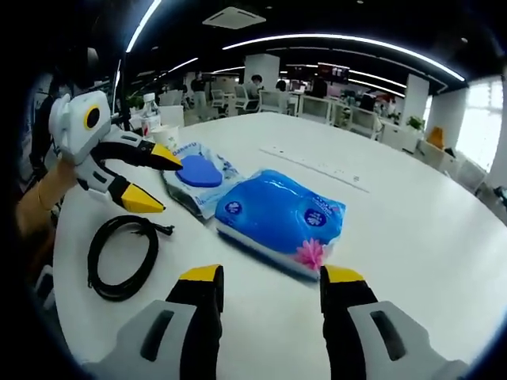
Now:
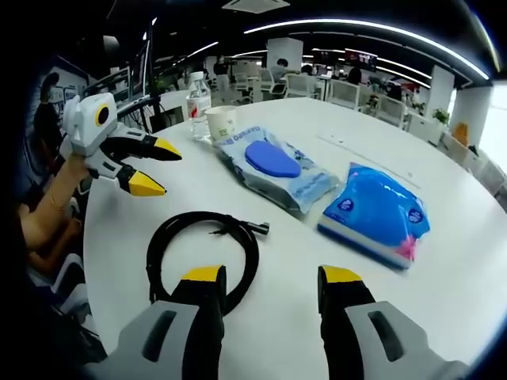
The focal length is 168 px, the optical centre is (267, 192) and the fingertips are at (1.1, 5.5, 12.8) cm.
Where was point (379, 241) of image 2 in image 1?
[273, 248]
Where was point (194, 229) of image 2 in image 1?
[123, 230]
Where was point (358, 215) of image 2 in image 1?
[246, 219]
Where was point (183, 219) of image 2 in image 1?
[117, 221]
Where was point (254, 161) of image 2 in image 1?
[180, 173]
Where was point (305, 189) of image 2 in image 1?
[214, 196]
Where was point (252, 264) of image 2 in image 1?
[149, 257]
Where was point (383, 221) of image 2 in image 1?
[274, 224]
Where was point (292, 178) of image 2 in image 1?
[211, 187]
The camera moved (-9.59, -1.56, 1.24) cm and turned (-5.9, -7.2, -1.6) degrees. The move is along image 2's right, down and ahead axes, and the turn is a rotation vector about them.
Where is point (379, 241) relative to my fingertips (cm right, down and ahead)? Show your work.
Same point in image 1: (273, 248)
Lens distortion: too large to triangulate
Depth: about 14.3 cm
Right of the camera: about 11.8 cm
Down from the camera: about 5.2 cm
From the fingertips = (right, down, depth) - fingertips = (11.8, 5.2, 14.3) - (1.1, 5.5, 12.8) = (10.7, -0.3, 1.5) cm
Is that point where the fingertips would close? no
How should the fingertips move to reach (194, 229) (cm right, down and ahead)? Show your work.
Same point in image 1: (123, 230)
Lens distortion: too large to triangulate
Depth: about 19.0 cm
Right of the camera: about -9.1 cm
Down from the camera: about 4.7 cm
From the fingertips = (right, down, depth) - fingertips = (-9.1, 4.7, 19.0) - (1.1, 5.5, 12.8) = (-10.2, -0.8, 6.2) cm
Is that point where the fingertips would close? no
